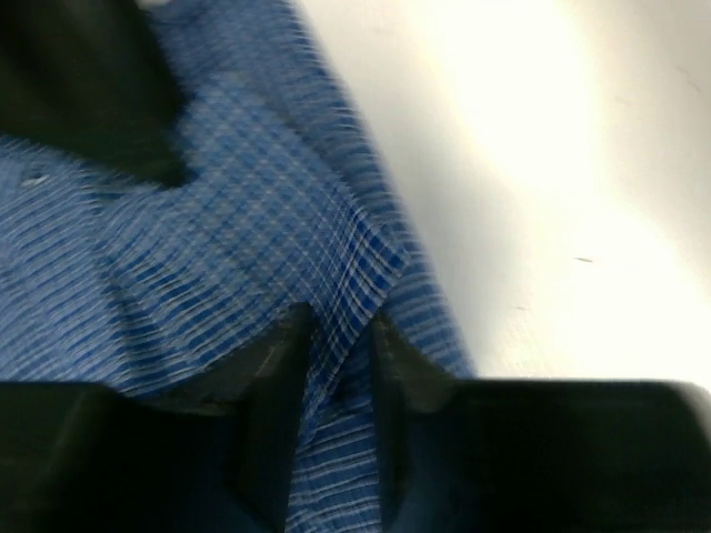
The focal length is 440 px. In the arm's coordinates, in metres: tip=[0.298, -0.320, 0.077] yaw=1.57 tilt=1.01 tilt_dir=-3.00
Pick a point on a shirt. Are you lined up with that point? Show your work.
Shirt: at (256, 211)
Going straight down, the gripper lands at: (344, 319)
Gap right in the image ≈ -0.042 m
Gap up in the image ≈ 0.045 m
Image right, in the arm's axes = (cos(yaw), sin(yaw)) = (cos(1.57), sin(1.57)) = (0.001, 1.000)
Image up, in the arm's axes = (-sin(yaw), cos(yaw)) = (-1.000, 0.001)
Move = gap right · image right + gap up · image up = -0.042 · (0.001, 1.000) + 0.045 · (-1.000, 0.001) = (-0.045, -0.042) m
Goal = tip + move = (0.298, -0.320) + (-0.045, -0.042) = (0.253, -0.362) m
Distance to move = √((-0.045)² + (-0.042)²) = 0.062 m
Lined up (within 0.02 m)? 0.062 ≥ 0.02, so no
